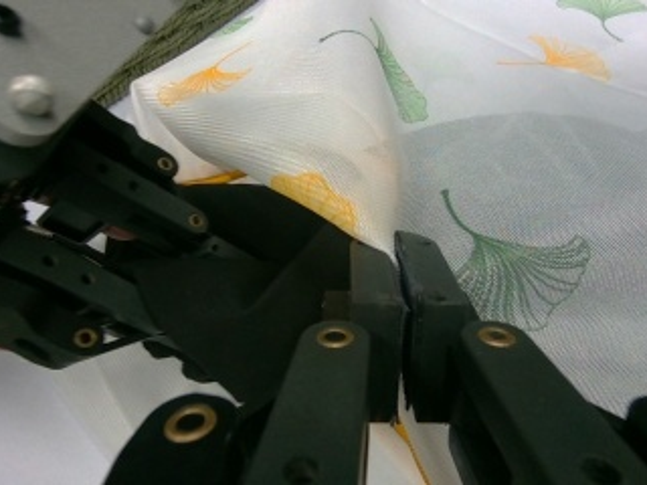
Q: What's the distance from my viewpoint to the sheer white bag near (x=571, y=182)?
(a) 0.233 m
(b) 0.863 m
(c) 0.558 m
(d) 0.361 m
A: a
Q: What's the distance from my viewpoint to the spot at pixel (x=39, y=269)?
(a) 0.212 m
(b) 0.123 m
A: b
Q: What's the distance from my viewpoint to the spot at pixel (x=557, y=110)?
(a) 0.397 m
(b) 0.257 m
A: b
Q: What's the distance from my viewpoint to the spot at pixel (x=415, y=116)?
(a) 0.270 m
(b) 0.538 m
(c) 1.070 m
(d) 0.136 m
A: a
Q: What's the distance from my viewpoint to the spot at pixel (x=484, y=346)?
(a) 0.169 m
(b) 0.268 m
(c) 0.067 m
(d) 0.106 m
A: c
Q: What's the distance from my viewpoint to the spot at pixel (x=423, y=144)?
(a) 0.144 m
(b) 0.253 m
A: b
